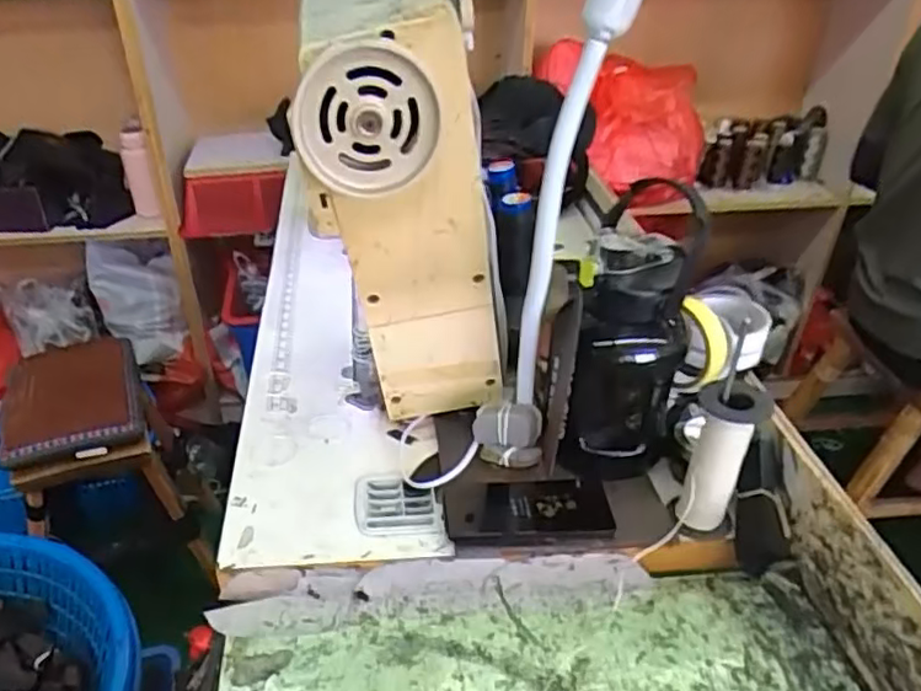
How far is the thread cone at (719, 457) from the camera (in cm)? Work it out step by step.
Endpoints: (740, 379), (710, 533)
Actual size ≈ 13.9 cm
Apparent size = √((740 − 710)² + (533 − 379)²) = 157 px
Focal length ≈ 720 px
Depth = focal length × actual size / apparent size = 720 × 13.9 / 157 = 63.7 cm
